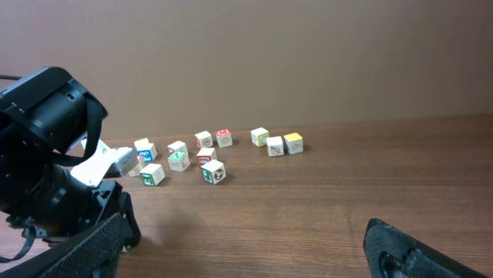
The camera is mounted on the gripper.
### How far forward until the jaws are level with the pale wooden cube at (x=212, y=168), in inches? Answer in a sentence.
The forward offset of the pale wooden cube at (x=212, y=168) from the gripper's fingertips along the gripper's pointing direction is 12.1 inches.

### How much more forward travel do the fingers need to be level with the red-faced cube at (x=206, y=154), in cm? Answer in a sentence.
The fingertips would draw level with the red-faced cube at (x=206, y=154) after a forward move of 35.9 centimetres.

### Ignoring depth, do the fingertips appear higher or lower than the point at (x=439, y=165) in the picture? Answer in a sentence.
The fingertips are lower in the picture.

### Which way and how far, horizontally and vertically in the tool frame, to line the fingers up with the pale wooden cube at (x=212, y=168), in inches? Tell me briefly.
Move 2.3 inches to the left and 6.3 inches down.

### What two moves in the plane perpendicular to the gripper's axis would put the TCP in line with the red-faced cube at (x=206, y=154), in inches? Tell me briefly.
Move 3.0 inches to the left and 6.3 inches down.

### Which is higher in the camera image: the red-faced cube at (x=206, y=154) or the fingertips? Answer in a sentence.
In the camera image, the red-faced cube at (x=206, y=154) appears higher than the fingertips.

